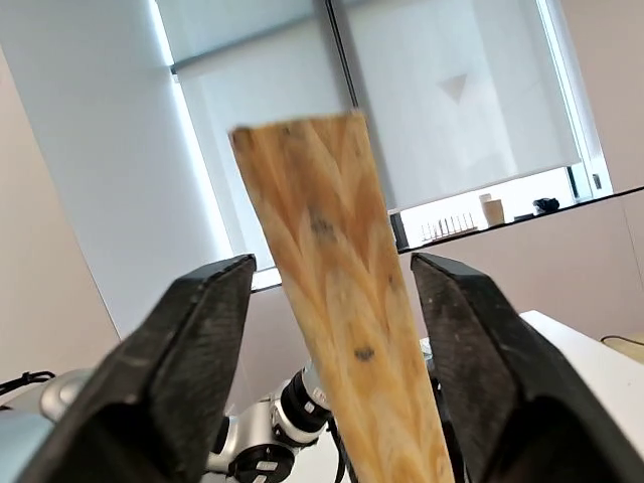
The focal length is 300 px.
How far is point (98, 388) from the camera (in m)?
0.053
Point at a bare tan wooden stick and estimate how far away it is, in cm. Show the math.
Location: (307, 170)
Edges: (295, 317), (405, 290)
Apparent span = √((405 - 295)² + (317 - 290)²) = 113 px
True span ≈ 3.8 cm
Distance from the camera = focal length · true span / apparent span = 300 · 3.8 / 113 = 10.1 cm
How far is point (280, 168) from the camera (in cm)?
9.6
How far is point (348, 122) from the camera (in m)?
0.098
